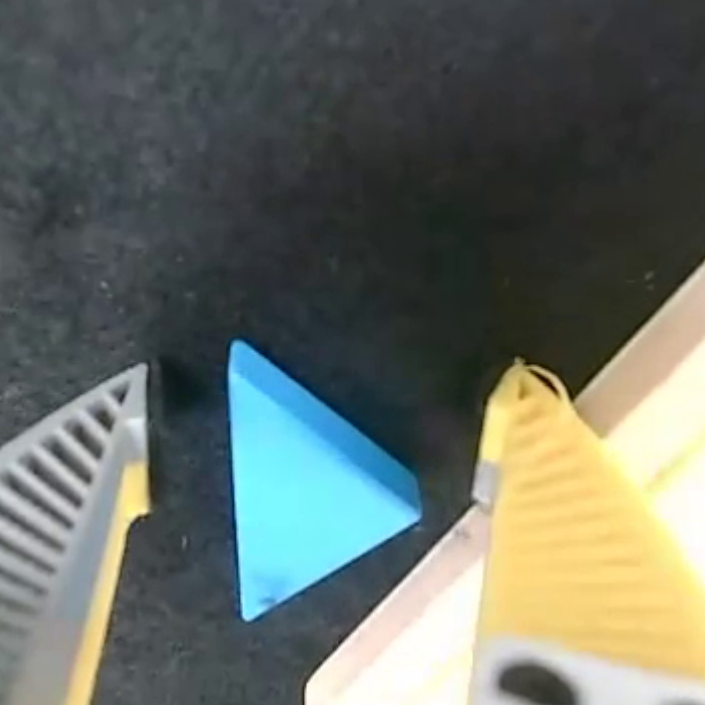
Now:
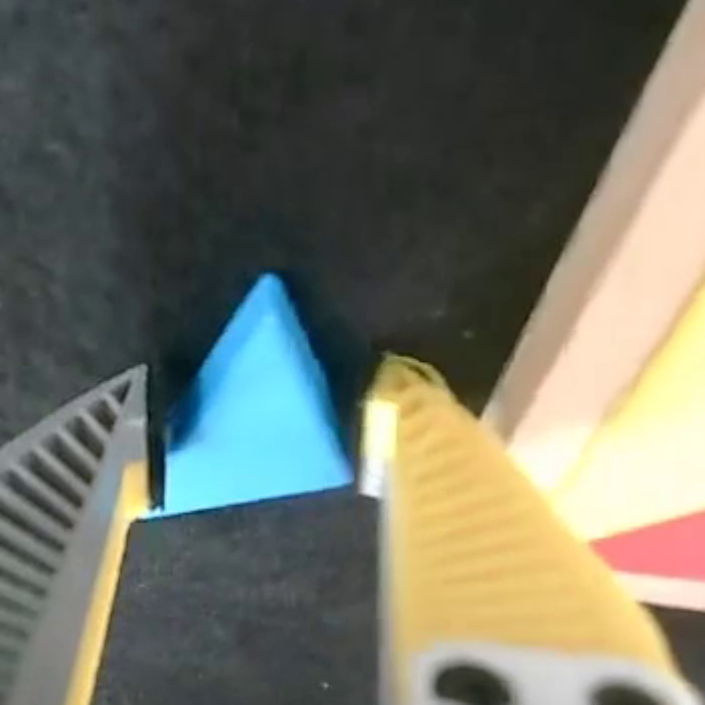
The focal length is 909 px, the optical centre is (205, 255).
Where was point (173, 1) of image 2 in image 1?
[290, 218]
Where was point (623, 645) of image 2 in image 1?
on the gripper
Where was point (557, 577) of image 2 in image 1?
moved
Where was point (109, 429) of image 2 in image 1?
on the gripper
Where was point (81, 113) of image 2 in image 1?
[177, 279]
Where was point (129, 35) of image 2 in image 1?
[244, 232]
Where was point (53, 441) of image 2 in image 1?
on the gripper
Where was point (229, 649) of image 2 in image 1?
out of view
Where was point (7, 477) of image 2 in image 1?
on the gripper
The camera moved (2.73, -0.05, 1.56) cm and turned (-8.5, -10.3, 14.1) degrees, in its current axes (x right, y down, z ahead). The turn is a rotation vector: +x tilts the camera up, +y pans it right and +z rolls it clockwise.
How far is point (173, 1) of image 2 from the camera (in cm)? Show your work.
Same point in image 1: (290, 218)
Lens distortion: small
Corrected for the turn = (290, 218) rotated by (8.5, 10.3, -14.1) degrees = (432, 37)
Disparity in x = 432 - 173 = 259 px
Pixels from centre = 432 - 205 = 227 px
Depth = (focal length * move right - pixels from centre * move ahead) / disparity = (909 * 2.73 - 227 * 1.56) / 259 = (2481.57 - 354.12) / 259 = 2127.45 / 259 = 8.2 cm
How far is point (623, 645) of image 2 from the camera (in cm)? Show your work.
Same point in image 1: it moves with the camera, so can't triangulate
Depth: about 7.8 cm
